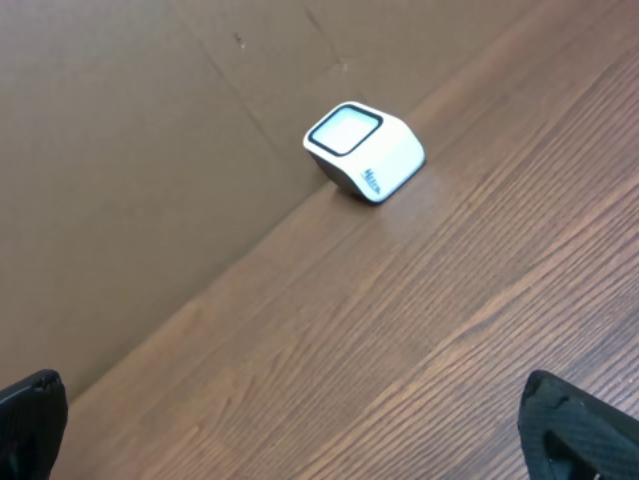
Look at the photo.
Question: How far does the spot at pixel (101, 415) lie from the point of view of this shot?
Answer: 20.6 inches.

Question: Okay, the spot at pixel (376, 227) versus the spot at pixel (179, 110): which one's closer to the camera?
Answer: The spot at pixel (376, 227).

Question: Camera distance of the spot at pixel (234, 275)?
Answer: 23.7 inches.

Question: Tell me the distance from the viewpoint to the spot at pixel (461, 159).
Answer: 18.8 inches.

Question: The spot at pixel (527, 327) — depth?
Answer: 11.0 inches.

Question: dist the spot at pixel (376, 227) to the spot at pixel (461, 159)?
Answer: 4.6 inches.

